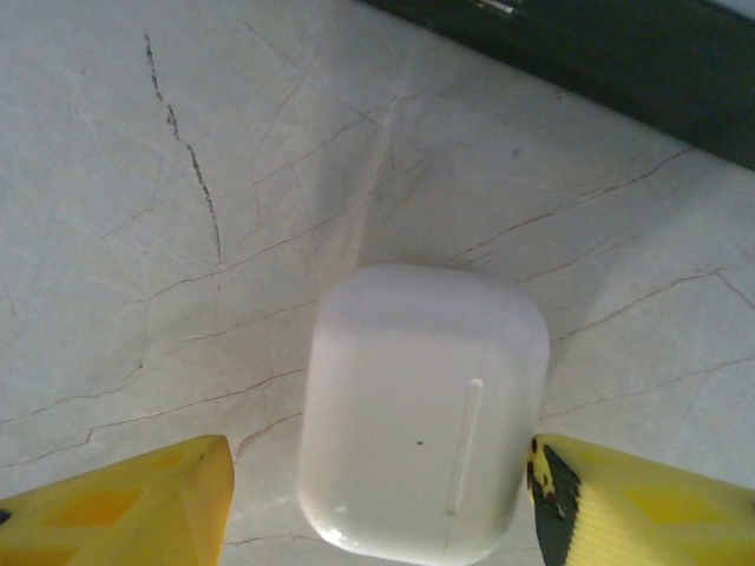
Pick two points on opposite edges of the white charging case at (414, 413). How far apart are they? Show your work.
True size ≈ 4.2 cm
Endpoints: (306, 397), (533, 432)
Apparent size = √((533 − 306)² + (432 − 397)²) = 230 px
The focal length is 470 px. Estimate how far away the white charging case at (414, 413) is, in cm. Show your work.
Distance = focal length × true size ÷ apparent size = 470 × 4.2 ÷ 230 = 8.6 cm
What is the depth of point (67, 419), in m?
0.105
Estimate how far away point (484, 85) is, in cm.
9.1
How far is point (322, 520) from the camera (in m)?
0.086
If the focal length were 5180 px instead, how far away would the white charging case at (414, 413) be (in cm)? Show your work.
Distance = focal length × true size ÷ apparent size = 5180 × 4.2 ÷ 230 = 94.6 cm
